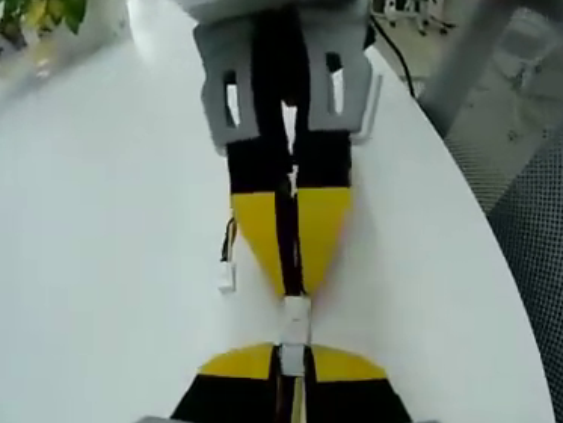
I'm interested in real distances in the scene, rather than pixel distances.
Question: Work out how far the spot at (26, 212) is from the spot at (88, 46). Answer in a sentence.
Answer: A straight line from the spot at (26, 212) to the spot at (88, 46) would be 48.1 cm long.

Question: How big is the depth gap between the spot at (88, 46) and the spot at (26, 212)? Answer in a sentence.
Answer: The spot at (88, 46) is farther from the camera than the spot at (26, 212) by 28.6 cm.

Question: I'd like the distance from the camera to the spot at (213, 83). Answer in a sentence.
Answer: The spot at (213, 83) sits 13.4 cm from the camera.

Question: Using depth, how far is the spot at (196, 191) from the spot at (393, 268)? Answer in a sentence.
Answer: Going straight from the spot at (196, 191) to the spot at (393, 268) covers 14.6 cm.

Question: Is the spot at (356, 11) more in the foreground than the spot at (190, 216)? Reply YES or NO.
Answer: YES

